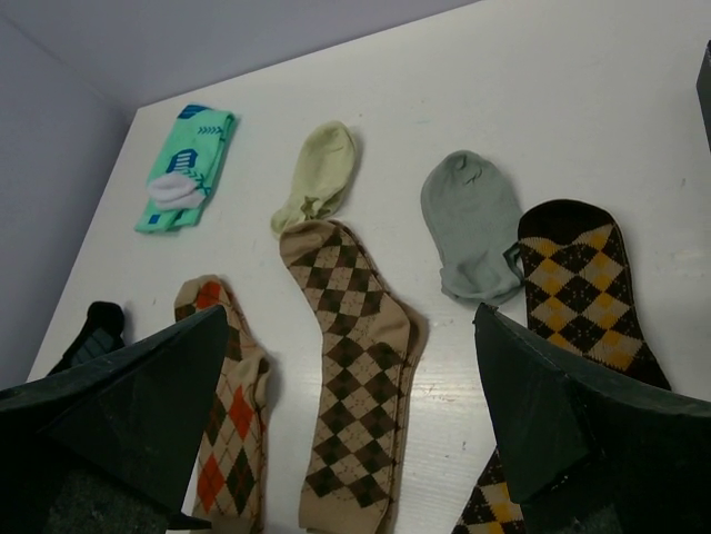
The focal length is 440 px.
<question>Camera-to-spot at 480,295 range?</question>
<answer>36.2 centimeters from the camera.</answer>
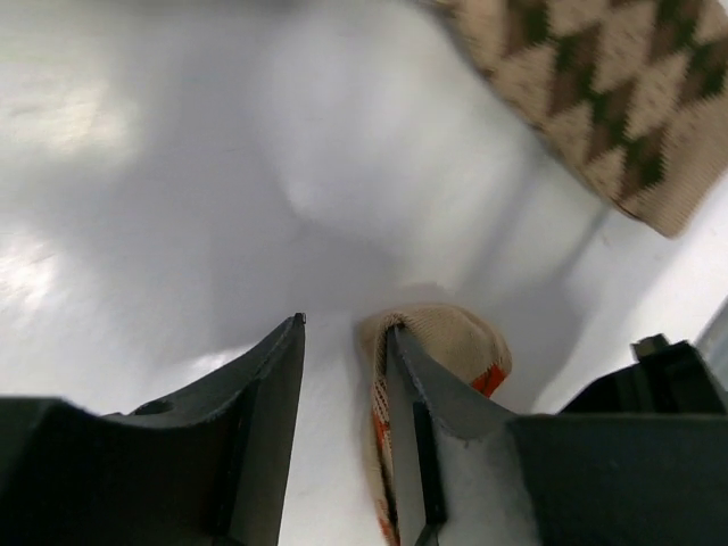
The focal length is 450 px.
<question>Camera-to-spot at 237,208 range?</question>
<answer>13.2 centimeters from the camera.</answer>
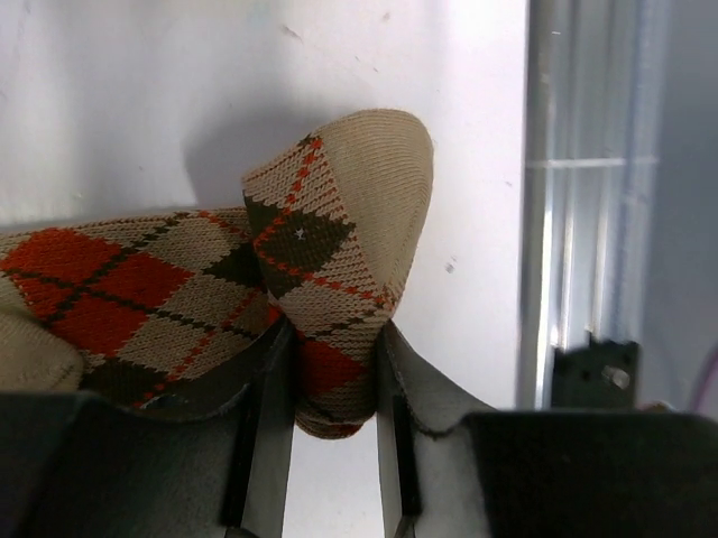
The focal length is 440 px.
<question>Camera-to-spot at 523,126 range?</question>
<answer>20.6 centimeters from the camera.</answer>
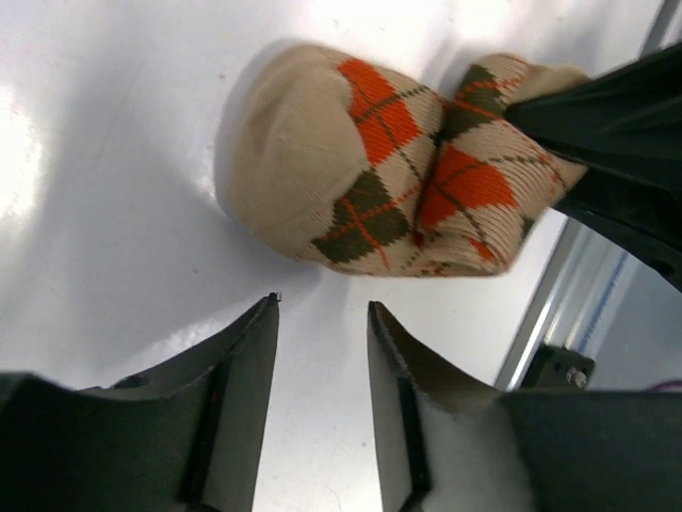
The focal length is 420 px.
<question>Camera-to-spot at 23,170 range?</question>
<answer>11.2 centimeters from the camera.</answer>
